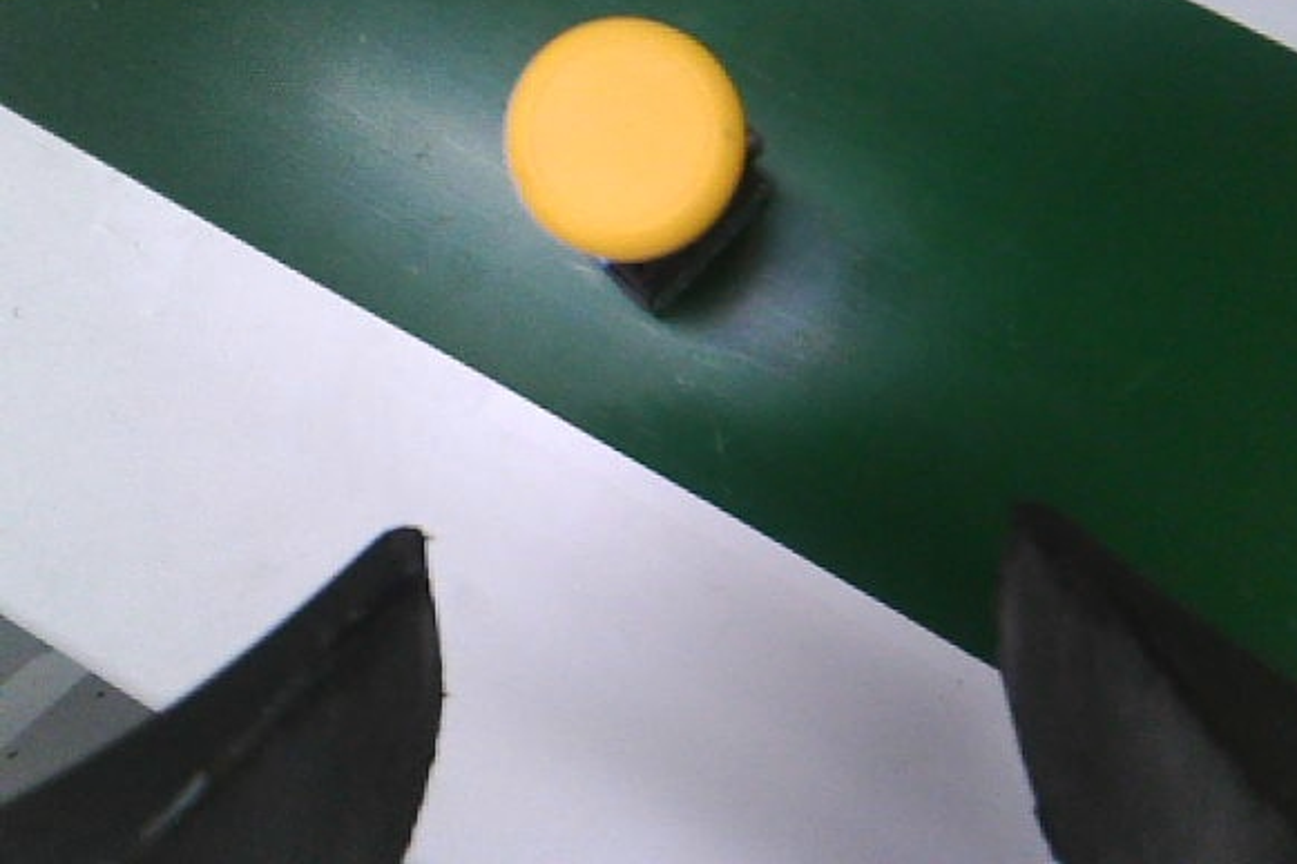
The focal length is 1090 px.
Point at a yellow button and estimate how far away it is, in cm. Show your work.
Pixel: (621, 114)
Edges: (626, 18), (626, 260)
Apparent size = 260 - 18 = 242 px
Physical size ≈ 3.6 cm
Distance from the camera = focal length * physical size / apparent size = 1090 * 3.6 / 242 = 16.2 cm
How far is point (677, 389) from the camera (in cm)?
23.9
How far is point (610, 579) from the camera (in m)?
0.294
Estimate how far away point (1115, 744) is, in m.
0.090
